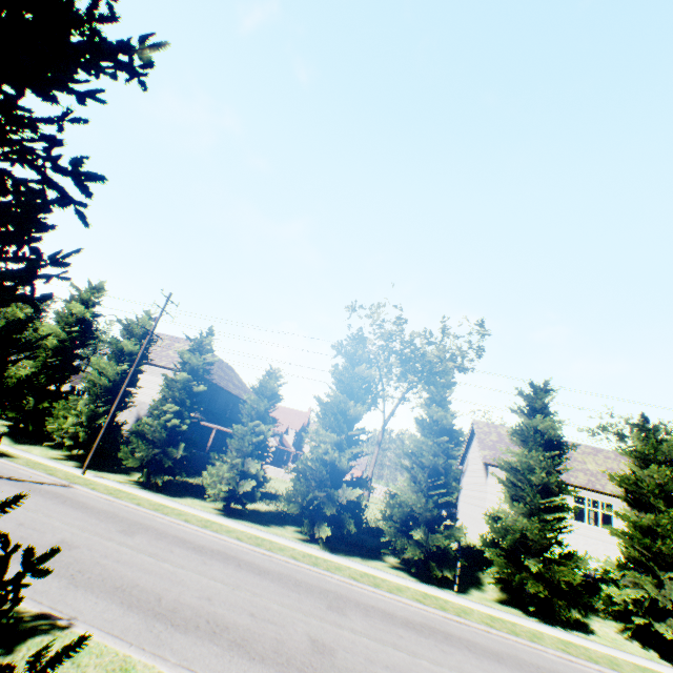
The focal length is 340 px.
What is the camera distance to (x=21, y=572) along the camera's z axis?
2.98 meters

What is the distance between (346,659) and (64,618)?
6181mm

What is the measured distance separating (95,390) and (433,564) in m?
23.2

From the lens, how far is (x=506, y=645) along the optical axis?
461 inches

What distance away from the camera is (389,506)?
60.0ft

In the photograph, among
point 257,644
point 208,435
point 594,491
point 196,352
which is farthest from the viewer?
point 208,435

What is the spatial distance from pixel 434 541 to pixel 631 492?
11.0 meters

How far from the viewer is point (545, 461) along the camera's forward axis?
685 inches

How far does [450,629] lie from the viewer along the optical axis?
11.7 metres

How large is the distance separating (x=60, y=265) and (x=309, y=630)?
10.5m

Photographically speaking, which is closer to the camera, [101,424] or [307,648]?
[307,648]

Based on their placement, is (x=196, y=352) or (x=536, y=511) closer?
(x=536, y=511)

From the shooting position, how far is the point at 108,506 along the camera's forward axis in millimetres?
14945

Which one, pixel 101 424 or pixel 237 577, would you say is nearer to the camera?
pixel 237 577

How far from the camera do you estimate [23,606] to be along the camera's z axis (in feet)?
21.8

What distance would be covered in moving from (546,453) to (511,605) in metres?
7.76

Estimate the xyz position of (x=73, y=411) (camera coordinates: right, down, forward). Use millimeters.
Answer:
(-17418, 4971, 22250)

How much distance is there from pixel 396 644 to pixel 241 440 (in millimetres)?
13254

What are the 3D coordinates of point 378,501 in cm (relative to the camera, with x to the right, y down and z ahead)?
(516, 2043, 4178)

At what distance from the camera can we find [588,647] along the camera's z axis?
13500mm

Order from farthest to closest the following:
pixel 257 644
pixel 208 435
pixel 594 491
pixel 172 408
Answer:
pixel 208 435 > pixel 594 491 > pixel 172 408 > pixel 257 644

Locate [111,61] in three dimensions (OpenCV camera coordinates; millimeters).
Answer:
(-2112, -2587, 3166)

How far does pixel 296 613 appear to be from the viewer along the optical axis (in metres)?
9.71
